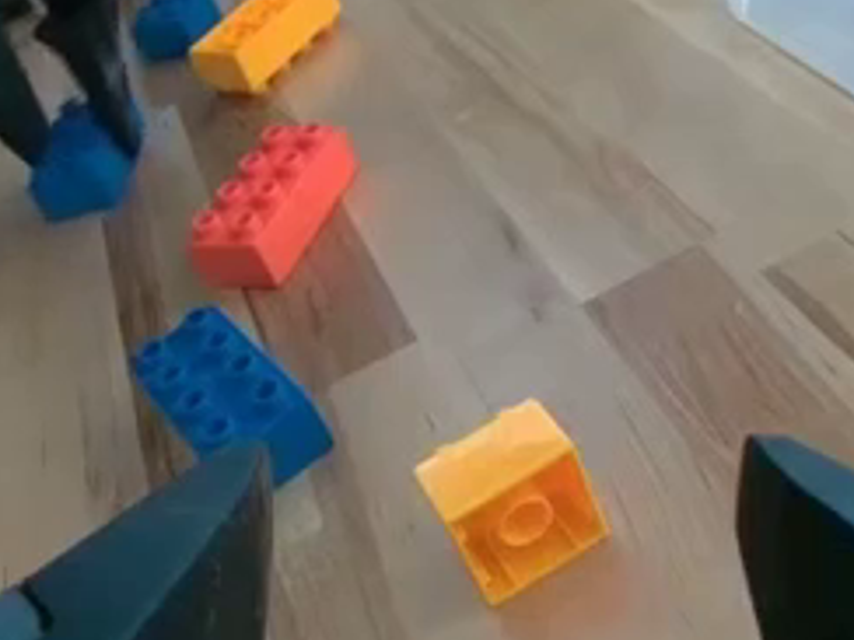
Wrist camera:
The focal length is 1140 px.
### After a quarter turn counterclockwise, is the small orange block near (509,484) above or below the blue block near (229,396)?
Above.

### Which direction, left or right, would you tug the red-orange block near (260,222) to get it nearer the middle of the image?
Right.

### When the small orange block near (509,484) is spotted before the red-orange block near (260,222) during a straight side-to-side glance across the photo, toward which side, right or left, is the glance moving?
Left.

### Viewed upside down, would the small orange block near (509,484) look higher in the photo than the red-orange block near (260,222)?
Yes.

